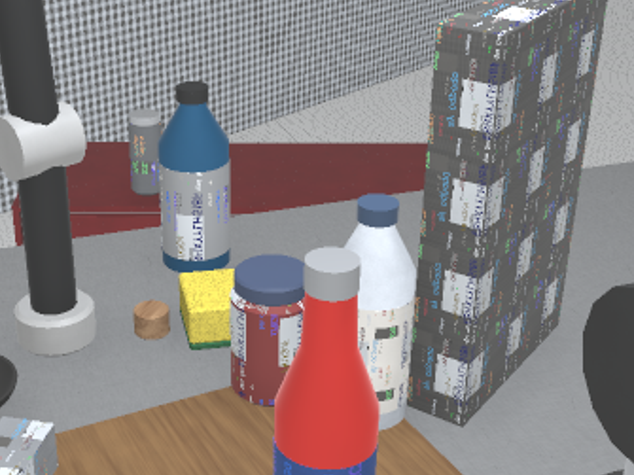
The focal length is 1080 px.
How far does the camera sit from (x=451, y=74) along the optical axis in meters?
0.729

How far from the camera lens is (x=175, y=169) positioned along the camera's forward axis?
99.5cm

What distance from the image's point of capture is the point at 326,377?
0.586m

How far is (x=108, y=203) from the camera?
196.2cm

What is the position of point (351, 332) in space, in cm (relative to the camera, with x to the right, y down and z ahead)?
(1.8, 5.1, 58.3)

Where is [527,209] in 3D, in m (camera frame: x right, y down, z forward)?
(0.156, -0.021, 0.822)

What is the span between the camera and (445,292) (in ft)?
2.612

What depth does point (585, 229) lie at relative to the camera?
3.788 feet

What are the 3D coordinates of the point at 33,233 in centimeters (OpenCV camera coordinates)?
(-23.1, -0.3, 86.3)

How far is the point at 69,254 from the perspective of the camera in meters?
0.884

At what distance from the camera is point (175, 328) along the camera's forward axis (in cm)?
95.0

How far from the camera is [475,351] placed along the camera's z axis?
812mm
